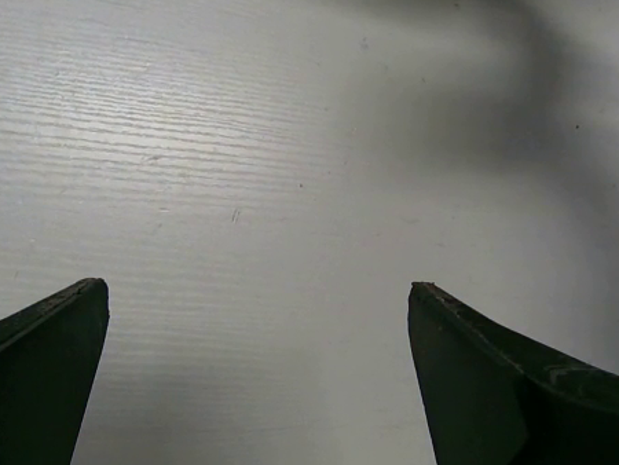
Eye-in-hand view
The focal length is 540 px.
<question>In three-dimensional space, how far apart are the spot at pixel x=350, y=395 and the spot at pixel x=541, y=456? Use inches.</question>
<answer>Best guess: 8.9 inches.</answer>
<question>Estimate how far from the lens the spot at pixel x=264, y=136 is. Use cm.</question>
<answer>It's roughly 28.1 centimetres from the lens.</answer>
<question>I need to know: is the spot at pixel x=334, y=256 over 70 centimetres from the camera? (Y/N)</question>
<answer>N</answer>
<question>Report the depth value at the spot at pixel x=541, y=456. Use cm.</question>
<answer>7.7 centimetres, roughly.</answer>
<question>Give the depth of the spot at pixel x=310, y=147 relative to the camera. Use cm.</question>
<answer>I'd estimate 29.0 centimetres.</answer>
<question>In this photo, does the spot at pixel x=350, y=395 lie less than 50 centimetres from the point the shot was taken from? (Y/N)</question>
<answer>Y</answer>
